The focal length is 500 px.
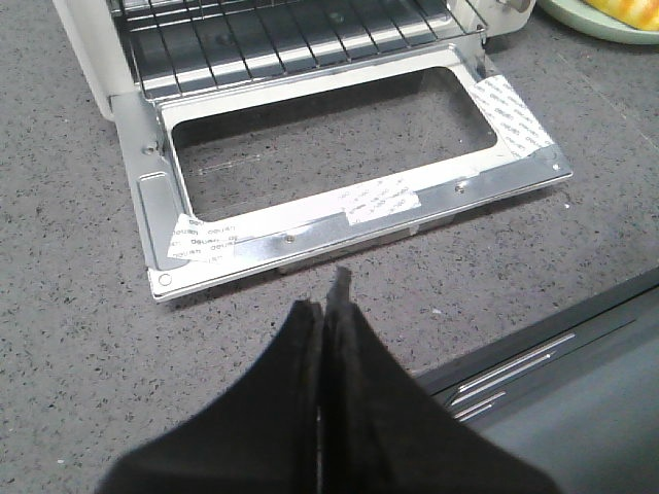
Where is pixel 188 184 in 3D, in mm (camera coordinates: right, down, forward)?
(-103, -29, 368)

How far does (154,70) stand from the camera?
36.9 centimetres

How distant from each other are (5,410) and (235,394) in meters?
0.269

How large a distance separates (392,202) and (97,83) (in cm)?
20.9

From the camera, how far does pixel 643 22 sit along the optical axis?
48.4 centimetres

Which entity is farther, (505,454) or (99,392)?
(99,392)

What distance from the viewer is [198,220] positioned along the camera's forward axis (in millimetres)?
308

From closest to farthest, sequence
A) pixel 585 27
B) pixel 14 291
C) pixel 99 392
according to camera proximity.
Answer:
1. pixel 99 392
2. pixel 14 291
3. pixel 585 27

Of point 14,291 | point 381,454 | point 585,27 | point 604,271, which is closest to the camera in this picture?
point 381,454

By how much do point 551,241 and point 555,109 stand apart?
13.7 cm

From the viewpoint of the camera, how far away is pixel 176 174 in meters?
0.326

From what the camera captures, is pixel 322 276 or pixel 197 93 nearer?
pixel 322 276

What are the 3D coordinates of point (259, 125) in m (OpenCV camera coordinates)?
(-0.056, -0.079, 0.404)

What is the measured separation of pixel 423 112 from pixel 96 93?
24.8cm

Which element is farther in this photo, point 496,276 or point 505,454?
point 496,276

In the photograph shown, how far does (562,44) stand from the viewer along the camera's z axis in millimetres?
480

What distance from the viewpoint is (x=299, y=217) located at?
1.032 feet

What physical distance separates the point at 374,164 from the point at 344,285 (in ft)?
0.861

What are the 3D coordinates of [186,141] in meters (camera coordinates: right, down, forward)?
(-0.111, -0.064, 0.391)

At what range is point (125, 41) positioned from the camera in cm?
34.5

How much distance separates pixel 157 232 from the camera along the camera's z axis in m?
0.302

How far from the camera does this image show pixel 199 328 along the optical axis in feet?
1.012

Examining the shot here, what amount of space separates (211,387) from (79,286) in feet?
0.358
